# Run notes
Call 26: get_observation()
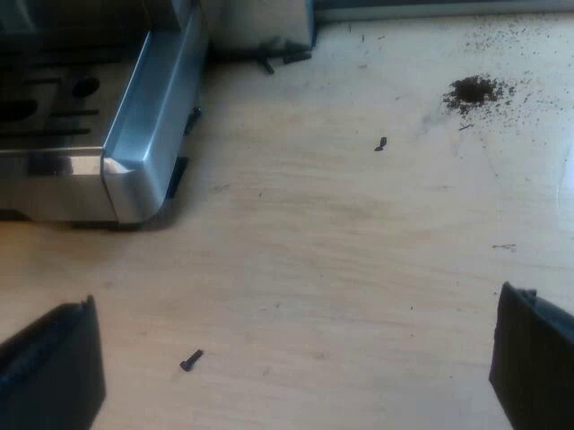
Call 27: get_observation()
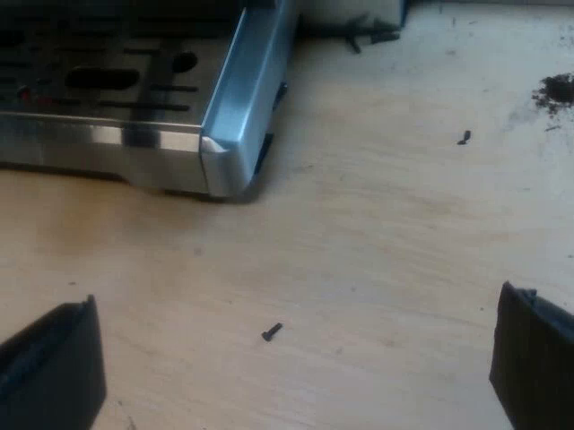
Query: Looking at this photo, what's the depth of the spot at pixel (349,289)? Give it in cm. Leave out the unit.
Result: 33.7
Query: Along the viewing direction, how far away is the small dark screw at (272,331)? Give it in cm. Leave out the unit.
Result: 33.1
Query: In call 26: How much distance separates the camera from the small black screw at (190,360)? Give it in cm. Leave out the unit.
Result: 30.2
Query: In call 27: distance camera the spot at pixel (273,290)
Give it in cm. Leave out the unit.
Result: 34.5
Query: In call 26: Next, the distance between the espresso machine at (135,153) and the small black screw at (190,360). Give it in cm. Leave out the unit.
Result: 12.4
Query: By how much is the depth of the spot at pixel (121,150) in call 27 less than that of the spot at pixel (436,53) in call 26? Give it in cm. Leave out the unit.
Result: 5.5
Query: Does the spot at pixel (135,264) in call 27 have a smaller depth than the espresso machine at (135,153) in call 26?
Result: no
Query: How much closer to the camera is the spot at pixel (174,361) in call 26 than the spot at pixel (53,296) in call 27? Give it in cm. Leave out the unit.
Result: 6.8
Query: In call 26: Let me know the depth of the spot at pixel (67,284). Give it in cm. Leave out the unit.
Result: 34.5
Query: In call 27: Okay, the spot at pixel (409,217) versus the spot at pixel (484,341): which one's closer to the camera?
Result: spot at pixel (484,341)
